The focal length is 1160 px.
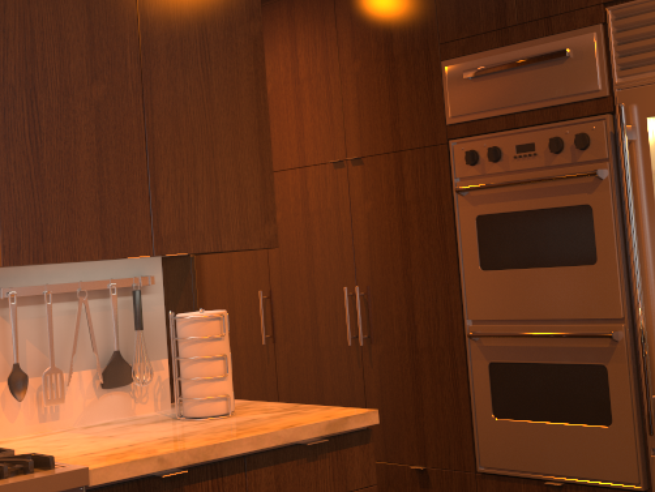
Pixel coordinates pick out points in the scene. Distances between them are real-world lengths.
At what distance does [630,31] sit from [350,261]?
1668 millimetres

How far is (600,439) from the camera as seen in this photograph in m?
4.15

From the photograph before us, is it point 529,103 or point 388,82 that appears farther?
point 388,82

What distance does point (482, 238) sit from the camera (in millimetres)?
4499

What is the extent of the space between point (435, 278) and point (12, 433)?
204 centimetres

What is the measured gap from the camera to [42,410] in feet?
10.6

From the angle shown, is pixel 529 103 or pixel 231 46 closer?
pixel 231 46

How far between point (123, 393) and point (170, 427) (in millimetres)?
338

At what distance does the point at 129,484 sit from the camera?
267 centimetres

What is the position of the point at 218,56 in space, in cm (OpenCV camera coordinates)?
(-32, -55, 333)

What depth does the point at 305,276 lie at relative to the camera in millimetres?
5298

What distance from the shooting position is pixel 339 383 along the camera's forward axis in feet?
17.0

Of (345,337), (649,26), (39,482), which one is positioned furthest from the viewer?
(345,337)

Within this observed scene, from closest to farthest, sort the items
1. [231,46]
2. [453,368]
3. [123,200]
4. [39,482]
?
1. [39,482]
2. [123,200]
3. [231,46]
4. [453,368]

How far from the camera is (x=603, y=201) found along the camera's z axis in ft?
13.4

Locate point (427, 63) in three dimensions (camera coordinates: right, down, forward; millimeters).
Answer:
(406, -743, 4670)

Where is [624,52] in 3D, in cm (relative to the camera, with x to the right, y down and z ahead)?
(103, -67, 399)

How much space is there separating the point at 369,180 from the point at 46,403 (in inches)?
83.5

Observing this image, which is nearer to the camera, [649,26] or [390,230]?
[649,26]

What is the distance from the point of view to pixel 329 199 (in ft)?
16.9

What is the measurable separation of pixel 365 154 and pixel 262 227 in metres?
1.63

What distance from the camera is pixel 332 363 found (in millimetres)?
5201

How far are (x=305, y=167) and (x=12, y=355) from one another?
7.56ft
